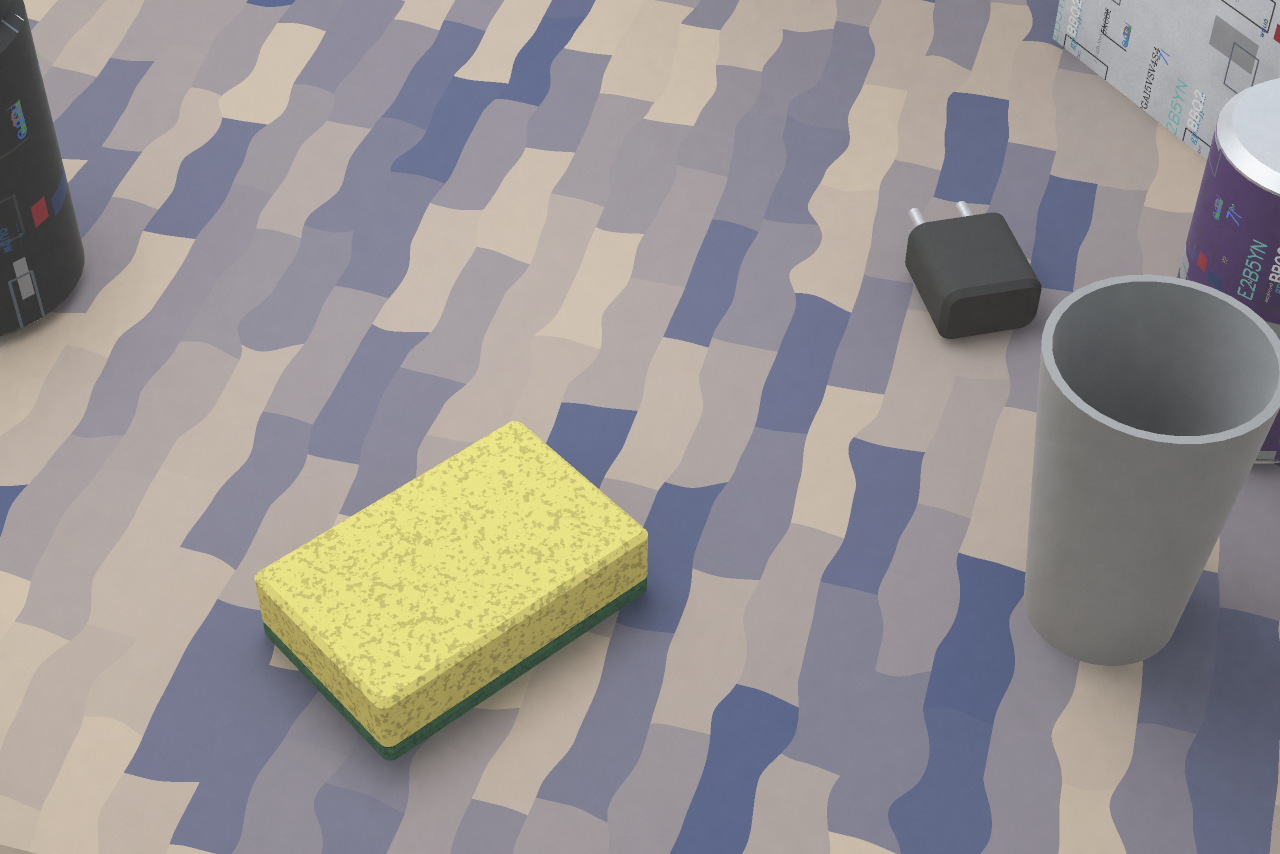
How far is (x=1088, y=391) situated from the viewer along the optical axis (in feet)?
2.106

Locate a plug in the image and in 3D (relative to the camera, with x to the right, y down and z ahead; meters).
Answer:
(971, 273), at (0.120, -0.056, 0.752)

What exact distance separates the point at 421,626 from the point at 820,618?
131 millimetres

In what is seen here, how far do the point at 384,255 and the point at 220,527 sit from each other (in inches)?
5.74

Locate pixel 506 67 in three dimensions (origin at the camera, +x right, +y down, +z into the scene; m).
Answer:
(-0.057, -0.152, 0.880)

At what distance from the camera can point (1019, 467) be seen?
71.9cm

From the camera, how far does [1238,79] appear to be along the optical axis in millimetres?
804

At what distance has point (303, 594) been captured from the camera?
2.096ft

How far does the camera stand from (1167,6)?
0.824 meters

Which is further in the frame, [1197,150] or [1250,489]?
[1197,150]

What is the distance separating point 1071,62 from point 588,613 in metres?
0.370

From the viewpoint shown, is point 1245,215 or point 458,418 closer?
point 1245,215

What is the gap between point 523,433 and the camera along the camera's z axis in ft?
2.257

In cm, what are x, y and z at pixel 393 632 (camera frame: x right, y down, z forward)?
(-7.5, 6.2, 62.9)

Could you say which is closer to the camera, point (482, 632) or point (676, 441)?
point (482, 632)

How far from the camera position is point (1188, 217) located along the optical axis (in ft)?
2.670

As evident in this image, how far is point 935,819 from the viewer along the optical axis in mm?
618

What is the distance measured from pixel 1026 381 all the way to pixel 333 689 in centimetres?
27.7
